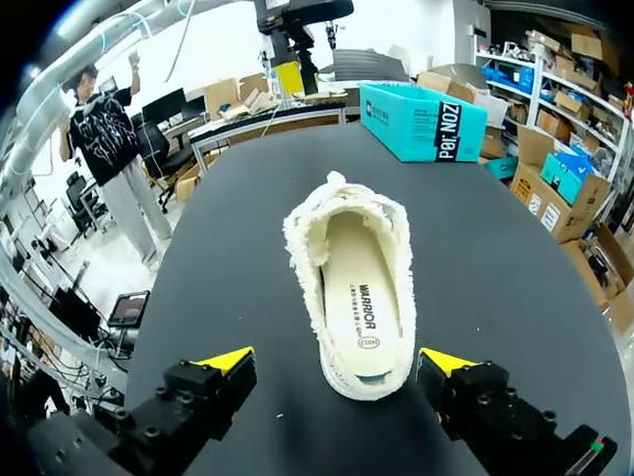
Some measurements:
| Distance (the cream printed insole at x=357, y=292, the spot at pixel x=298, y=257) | 7.7 cm. |
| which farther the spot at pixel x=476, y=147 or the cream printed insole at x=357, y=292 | The spot at pixel x=476, y=147. |
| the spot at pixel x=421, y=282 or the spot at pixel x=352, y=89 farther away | The spot at pixel x=352, y=89. |
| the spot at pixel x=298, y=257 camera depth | 16.6 cm. |
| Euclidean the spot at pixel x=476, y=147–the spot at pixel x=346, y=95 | 111.8 cm. |
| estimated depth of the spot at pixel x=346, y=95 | 127.9 cm. |
